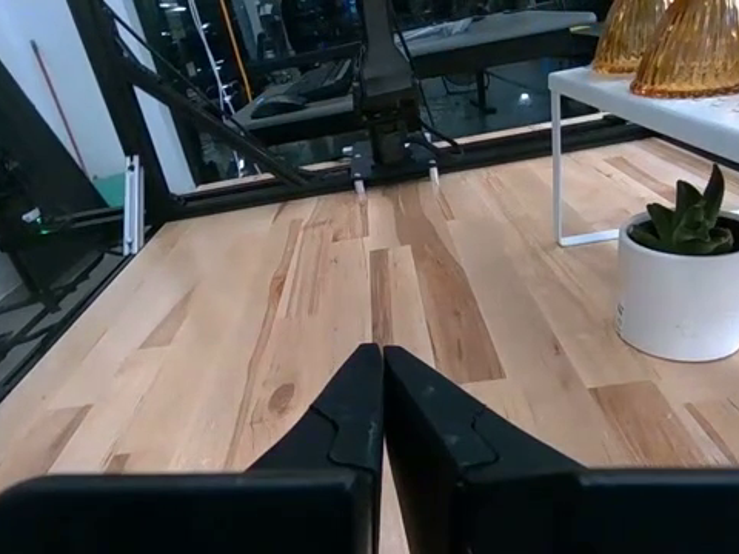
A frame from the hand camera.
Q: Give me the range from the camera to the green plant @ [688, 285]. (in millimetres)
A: 302 millimetres from the camera.
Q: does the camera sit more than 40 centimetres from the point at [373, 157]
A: yes
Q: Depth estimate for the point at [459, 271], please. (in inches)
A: Maybe 18.8 inches.
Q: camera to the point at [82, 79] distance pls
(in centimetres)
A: 319.8 centimetres, roughly.
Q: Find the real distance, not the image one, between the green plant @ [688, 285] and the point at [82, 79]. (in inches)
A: They're about 150.7 inches apart.
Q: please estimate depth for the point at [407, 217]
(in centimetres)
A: I'd estimate 61.3 centimetres.
